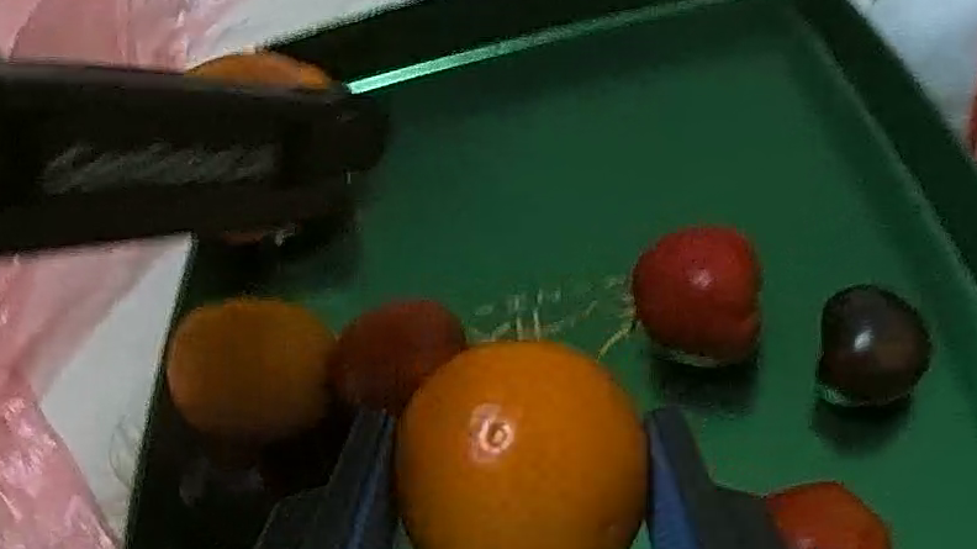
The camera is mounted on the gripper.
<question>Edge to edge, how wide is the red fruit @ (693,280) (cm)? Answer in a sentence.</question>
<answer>The width of the red fruit @ (693,280) is 2.9 cm.</answer>
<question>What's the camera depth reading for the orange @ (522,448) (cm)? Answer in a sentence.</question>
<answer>From the viewpoint of this photo, the orange @ (522,448) is 9.9 cm away.</answer>
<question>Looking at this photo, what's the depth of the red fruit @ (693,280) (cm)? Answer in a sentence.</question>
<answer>The scene depth at the red fruit @ (693,280) is 16.8 cm.</answer>
